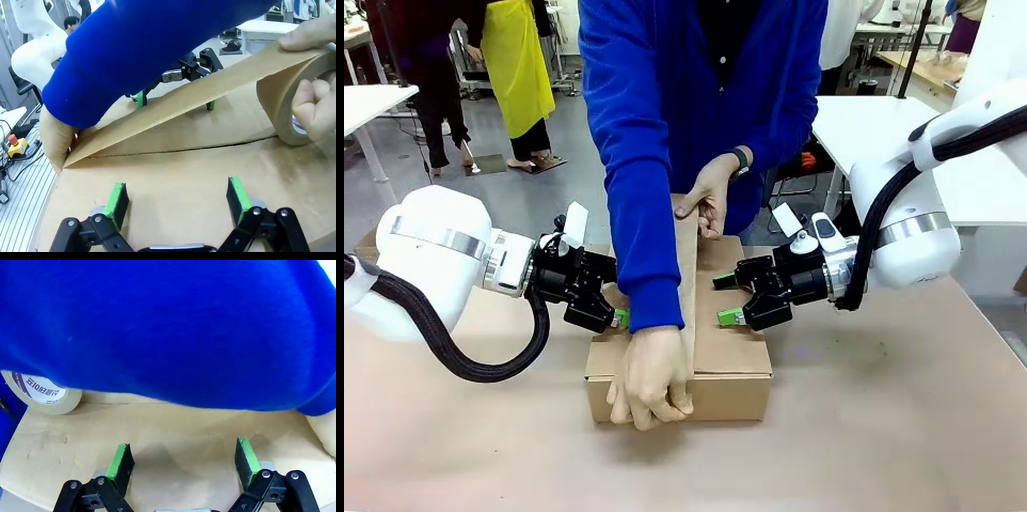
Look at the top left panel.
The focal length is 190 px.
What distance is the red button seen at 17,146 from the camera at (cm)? That's 59.9 cm.
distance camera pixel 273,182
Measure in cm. The depth is 14.3 cm.
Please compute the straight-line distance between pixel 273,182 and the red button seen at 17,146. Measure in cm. It's about 84.2 cm.
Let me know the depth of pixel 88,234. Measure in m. Maybe 0.085 m.
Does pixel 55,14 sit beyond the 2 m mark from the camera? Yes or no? Yes.
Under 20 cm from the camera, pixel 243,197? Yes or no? Yes.
